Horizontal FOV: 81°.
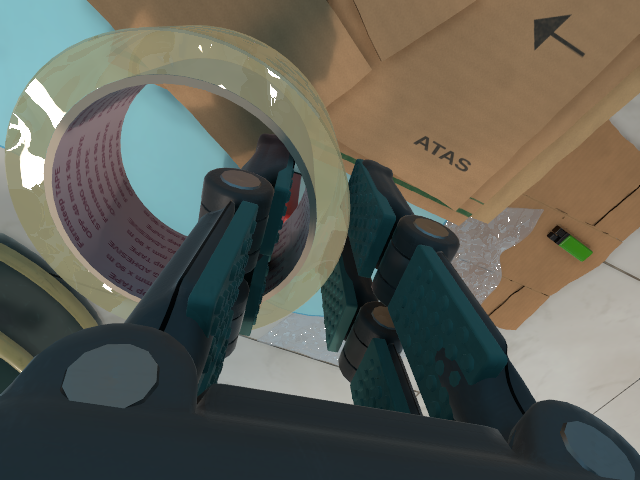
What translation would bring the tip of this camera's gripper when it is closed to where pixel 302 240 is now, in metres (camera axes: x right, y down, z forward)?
(-0.002, 0.002, 0.001)

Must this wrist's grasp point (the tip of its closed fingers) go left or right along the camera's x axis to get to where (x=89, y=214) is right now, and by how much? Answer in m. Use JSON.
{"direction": "left", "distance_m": 0.075}

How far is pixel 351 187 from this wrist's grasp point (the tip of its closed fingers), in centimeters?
2.2

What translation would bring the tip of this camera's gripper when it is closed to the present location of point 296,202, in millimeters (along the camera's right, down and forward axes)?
(-10, -20, 95)

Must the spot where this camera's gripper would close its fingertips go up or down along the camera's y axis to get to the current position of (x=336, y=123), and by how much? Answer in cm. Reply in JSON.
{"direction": "up", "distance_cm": 6.1}

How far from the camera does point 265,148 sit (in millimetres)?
114

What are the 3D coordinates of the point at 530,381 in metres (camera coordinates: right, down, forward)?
(0.430, 0.289, 0.767)

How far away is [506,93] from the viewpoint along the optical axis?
19.7cm

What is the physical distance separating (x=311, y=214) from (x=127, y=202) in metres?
0.085

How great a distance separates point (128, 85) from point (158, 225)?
79mm

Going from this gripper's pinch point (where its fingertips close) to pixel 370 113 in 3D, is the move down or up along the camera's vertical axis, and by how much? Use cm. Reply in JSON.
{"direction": "up", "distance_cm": 6.5}

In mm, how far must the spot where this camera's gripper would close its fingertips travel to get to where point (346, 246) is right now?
16

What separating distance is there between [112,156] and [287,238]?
2.92 inches

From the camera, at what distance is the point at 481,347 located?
6.0cm

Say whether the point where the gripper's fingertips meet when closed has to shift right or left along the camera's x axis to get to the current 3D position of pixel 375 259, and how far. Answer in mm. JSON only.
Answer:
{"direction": "right", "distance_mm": 19}

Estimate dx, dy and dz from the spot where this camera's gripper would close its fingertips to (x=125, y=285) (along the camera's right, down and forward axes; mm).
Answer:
(-64, 18, 1)

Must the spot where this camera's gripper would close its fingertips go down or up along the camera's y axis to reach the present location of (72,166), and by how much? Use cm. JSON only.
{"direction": "up", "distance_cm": 2.1}

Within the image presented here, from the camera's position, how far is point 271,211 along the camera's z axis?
0.094m

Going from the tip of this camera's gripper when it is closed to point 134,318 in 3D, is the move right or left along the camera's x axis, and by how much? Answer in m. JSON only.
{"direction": "left", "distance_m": 0.022}

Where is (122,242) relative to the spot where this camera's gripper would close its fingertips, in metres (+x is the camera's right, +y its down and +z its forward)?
(-0.070, 0.003, 0.012)
